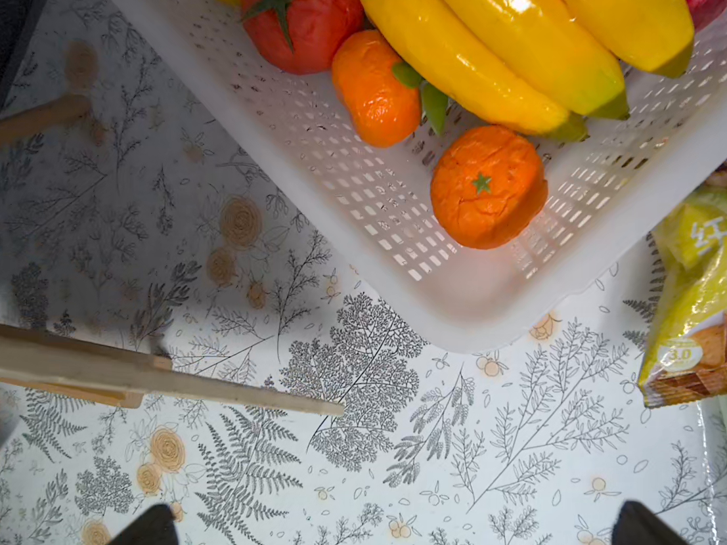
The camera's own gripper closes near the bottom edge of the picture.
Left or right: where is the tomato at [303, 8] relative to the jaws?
Left, that's it.
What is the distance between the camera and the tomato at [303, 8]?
Maybe 24.0 cm.
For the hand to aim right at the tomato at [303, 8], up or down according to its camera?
Camera frame says up.
